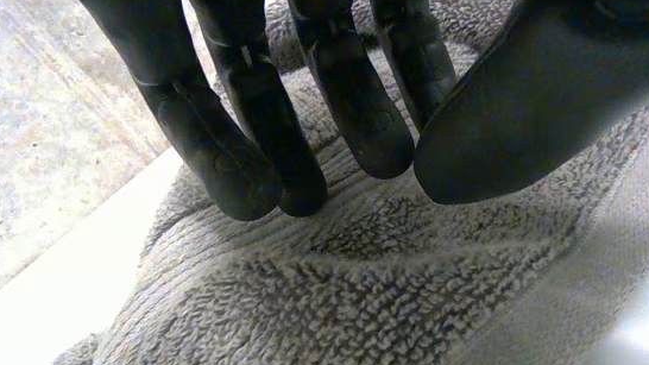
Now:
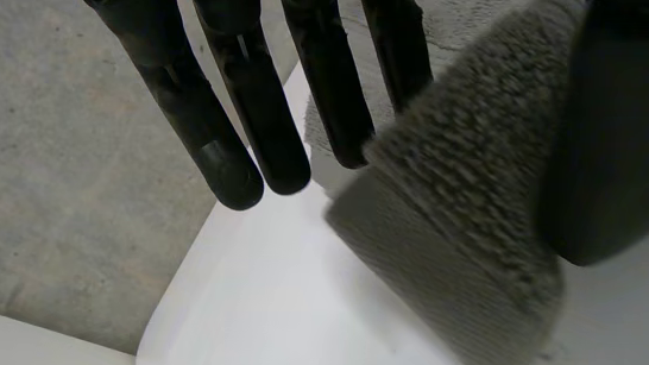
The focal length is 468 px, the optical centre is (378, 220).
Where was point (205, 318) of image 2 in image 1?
out of view
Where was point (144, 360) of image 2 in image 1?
out of view
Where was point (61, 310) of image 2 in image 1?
out of view
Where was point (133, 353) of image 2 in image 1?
out of view
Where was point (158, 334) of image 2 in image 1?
out of view
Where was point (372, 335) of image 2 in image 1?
out of view
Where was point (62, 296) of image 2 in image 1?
out of view
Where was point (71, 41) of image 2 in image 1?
out of view
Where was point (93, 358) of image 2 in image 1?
out of view
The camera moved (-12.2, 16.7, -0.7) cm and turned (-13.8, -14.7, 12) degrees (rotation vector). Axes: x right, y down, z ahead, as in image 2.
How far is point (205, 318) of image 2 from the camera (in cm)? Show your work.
In image 1: out of view, so can't triangulate
Depth ≈ 38.5 cm
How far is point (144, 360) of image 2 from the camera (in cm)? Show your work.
In image 1: out of view, so can't triangulate
Depth ≈ 50.1 cm
